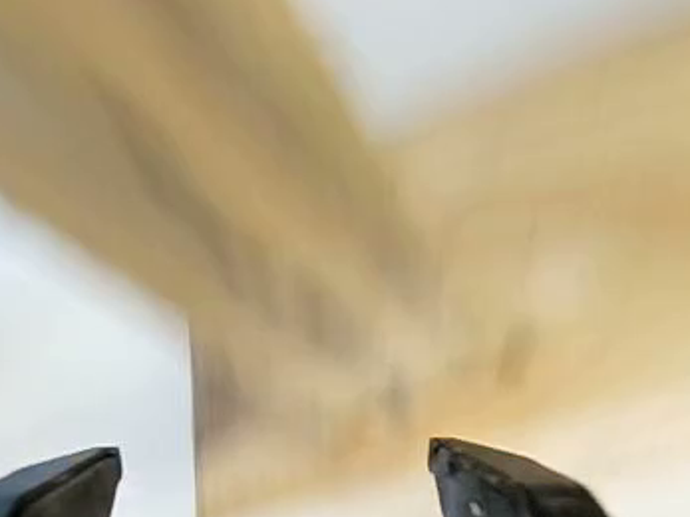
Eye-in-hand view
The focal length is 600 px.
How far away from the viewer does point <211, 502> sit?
15.9 centimetres.
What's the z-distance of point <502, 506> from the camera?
7.3 centimetres.
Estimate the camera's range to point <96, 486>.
8.5 centimetres.
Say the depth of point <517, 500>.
6.9 centimetres.
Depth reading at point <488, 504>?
7.7 centimetres.
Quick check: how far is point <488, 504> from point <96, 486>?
5.8 centimetres.
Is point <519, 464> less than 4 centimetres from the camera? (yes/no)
No.
